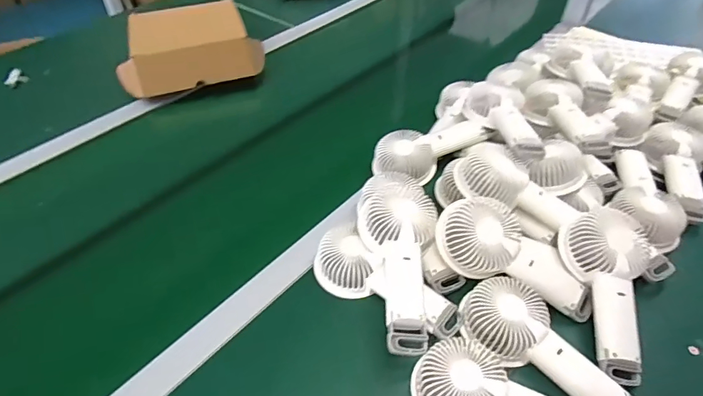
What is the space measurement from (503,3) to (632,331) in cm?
177.8

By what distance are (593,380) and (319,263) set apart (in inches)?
11.71

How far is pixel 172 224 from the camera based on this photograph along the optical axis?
2.983 ft

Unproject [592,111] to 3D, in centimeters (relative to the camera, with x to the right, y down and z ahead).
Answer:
(37.2, -13.4, 66.8)

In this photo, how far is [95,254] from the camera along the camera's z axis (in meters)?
0.761

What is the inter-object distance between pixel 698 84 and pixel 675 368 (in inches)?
20.12

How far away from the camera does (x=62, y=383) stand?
0.700 m

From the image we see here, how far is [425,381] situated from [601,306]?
0.668 feet

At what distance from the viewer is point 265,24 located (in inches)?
37.95

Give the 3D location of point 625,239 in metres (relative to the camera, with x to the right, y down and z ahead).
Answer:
(0.291, 0.043, 0.460)

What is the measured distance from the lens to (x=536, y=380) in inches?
16.62

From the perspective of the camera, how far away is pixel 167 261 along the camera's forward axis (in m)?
0.899

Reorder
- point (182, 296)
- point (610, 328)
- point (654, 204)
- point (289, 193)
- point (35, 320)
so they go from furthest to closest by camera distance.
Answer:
point (289, 193) > point (182, 296) > point (35, 320) > point (654, 204) > point (610, 328)

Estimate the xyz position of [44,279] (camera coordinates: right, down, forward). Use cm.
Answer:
(-47.3, 12.5, 66.8)

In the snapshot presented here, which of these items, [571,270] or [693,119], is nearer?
[571,270]

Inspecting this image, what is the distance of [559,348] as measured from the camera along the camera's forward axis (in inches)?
16.53

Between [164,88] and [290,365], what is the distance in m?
0.546

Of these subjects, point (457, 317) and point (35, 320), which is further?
point (35, 320)

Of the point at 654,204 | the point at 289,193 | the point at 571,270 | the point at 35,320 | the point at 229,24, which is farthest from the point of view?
the point at 289,193

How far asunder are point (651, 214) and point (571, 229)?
0.118 meters

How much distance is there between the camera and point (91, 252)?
75.2 cm

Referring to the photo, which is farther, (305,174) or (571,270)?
(305,174)

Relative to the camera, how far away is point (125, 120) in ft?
2.490
